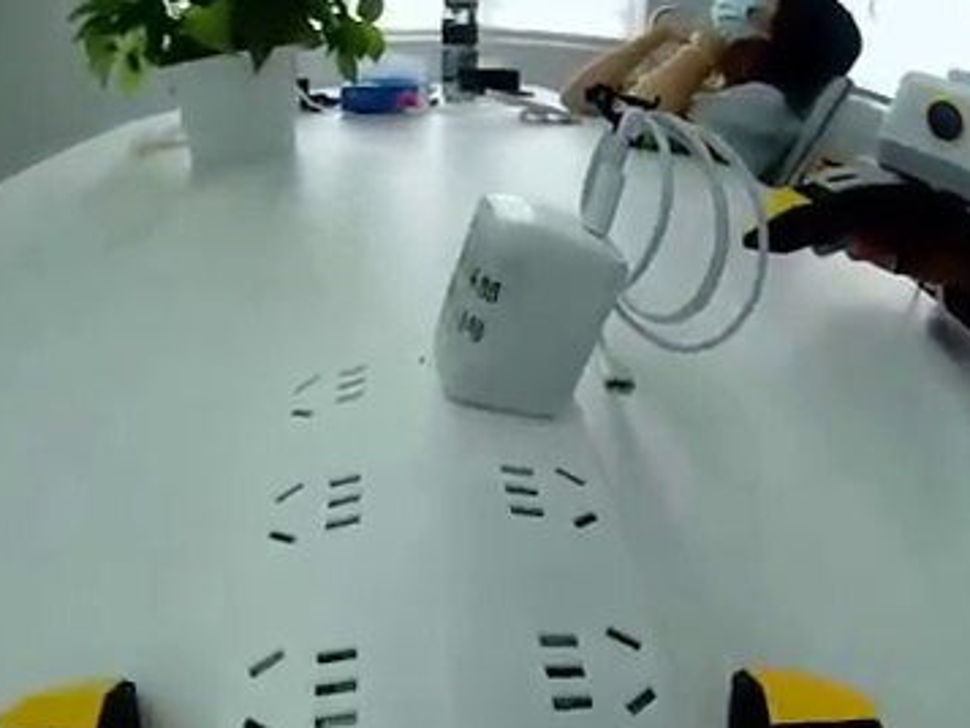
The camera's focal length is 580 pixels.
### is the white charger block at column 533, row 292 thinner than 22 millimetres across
No

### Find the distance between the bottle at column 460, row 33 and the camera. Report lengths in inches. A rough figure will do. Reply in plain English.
From where the picture was taken, the bottle at column 460, row 33 is about 36 inches away.

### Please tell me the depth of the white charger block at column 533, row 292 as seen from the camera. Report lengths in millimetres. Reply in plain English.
Measured from the camera, the white charger block at column 533, row 292 is 132 millimetres away.

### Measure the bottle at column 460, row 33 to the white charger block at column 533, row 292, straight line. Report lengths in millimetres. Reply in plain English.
The straight-line distance between the bottle at column 460, row 33 and the white charger block at column 533, row 292 is 1051 millimetres.

